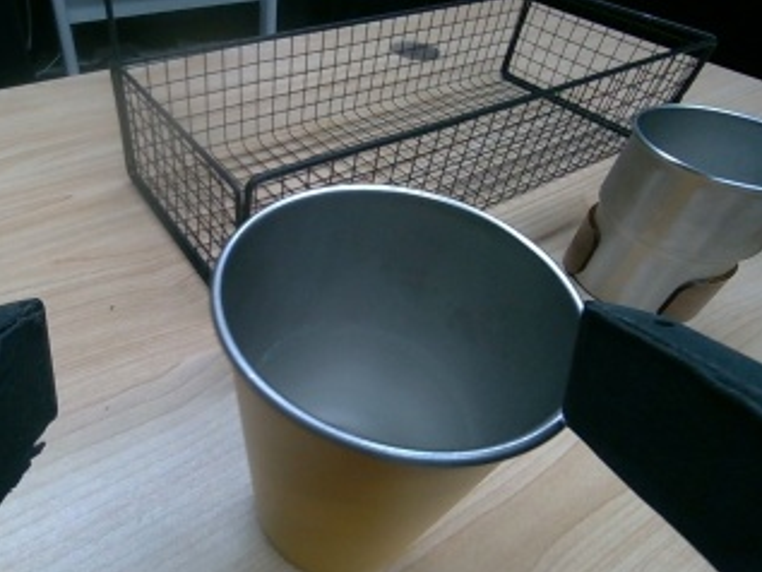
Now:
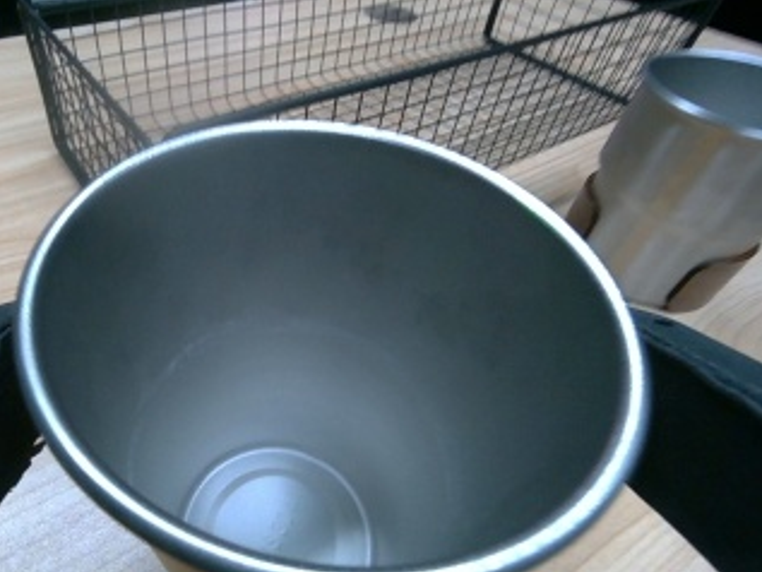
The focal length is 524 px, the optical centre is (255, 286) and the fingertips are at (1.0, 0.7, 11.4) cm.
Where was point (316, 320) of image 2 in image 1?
[373, 325]
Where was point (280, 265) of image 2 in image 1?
[348, 284]
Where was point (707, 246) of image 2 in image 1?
[691, 269]
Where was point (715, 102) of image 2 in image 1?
[694, 149]
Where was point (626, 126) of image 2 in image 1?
[620, 168]
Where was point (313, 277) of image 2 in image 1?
[373, 293]
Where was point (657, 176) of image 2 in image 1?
[646, 211]
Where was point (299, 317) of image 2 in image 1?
[360, 323]
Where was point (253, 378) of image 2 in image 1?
[323, 368]
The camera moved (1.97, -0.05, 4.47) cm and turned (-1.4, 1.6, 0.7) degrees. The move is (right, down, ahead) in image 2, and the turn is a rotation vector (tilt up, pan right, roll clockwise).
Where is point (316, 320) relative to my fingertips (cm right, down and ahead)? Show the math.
Same point in image 1: (373, 325)
Lens distortion: small
Corrected for the turn = (373, 325) rotated by (1.4, -1.6, -0.7) degrees = (358, 311)
Parallax in x = 358 − 316 = 42 px
Pixels from centre = 358 − 255 = 103 px
Depth = (focal length × move right − pixels from centre × move ahead) ÷ parallax = (524 × 1.97 − 103 × 4.47) ÷ 42 = (1032.28 − 460.41) ÷ 42 = 571.87 ÷ 42 = 13.6 cm
Right of the camera = (x − centre x) × depth ÷ focal length = (316 − 255) × 13.6 ÷ 524 = 1.6 cm
Down from the camera = (y − centre y) × depth ÷ focal length = (320 − 286) × 13.6 ÷ 524 = 0.9 cm
From the fingertips = (right, down, depth) − fingertips = (1.6, 0.9, 13.6) − (1.0, 0.7, 11.4) = (0.6, 0.2, 2.2) cm
Is that point where the fingertips would close? no
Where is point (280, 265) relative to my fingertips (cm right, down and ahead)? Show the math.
Same point in image 1: (348, 284)
Lens distortion: small
Corrected for the turn = (348, 284) rotated by (1.4, -1.6, -0.7) degrees = (333, 270)
Parallax in x = 333 − 280 = 53 px
Pixels from centre = 333 − 255 = 78 px
Depth = (focal length × move right − pixels from centre × move ahead) ÷ parallax = (524 × 1.97 − 78 × 4.47) ÷ 53 = (1032.28 − 348.66) ÷ 53 = 683.62 ÷ 53 = 12.9 cm
Right of the camera = (x − centre x) × depth ÷ focal length = (280 − 255) × 12.9 ÷ 524 = 0.6 cm
Down from the camera = (y − centre y) × depth ÷ focal length = (265 − 286) × 12.9 ÷ 524 = -0.5 cm
From the fingertips = (right, down, depth) − fingertips = (0.6, -0.5, 12.9) − (1.0, 0.7, 11.4) = (-0.4, -1.2, 1.5) cm
Is that point where the fingertips would close? no
